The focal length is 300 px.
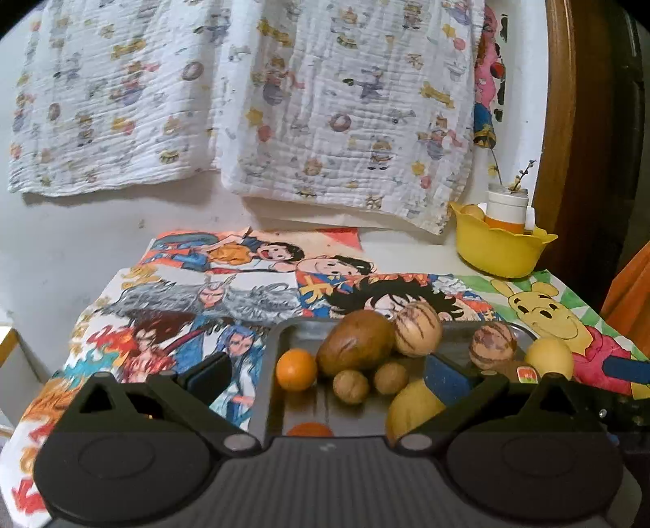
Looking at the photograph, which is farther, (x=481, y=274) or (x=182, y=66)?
(x=481, y=274)

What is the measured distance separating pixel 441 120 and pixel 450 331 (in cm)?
38.6

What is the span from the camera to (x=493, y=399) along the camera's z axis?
0.252ft

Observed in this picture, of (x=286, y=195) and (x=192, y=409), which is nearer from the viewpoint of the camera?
(x=192, y=409)

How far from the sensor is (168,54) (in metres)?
0.34

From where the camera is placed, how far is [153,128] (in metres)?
0.39

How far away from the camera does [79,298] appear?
508mm

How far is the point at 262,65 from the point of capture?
1.167 feet

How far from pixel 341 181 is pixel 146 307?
1.200 ft

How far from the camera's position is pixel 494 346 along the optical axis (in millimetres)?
242

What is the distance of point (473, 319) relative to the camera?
0.36 metres

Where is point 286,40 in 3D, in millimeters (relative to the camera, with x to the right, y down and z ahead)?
(-67, -382, 360)

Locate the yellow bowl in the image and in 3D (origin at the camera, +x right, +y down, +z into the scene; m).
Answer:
[498,253], at (0.288, -0.048, 0.450)

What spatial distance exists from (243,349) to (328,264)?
9.43 inches

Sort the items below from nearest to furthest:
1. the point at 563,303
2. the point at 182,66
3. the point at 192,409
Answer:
the point at 192,409, the point at 182,66, the point at 563,303

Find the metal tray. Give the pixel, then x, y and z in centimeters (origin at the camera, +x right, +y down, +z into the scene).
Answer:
(273, 345), at (-5.0, 5.8, 26.5)

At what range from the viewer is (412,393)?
175mm

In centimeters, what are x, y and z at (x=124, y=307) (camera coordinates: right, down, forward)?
(-22.5, 2.8, 27.5)

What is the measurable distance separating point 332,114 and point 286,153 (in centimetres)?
10.2
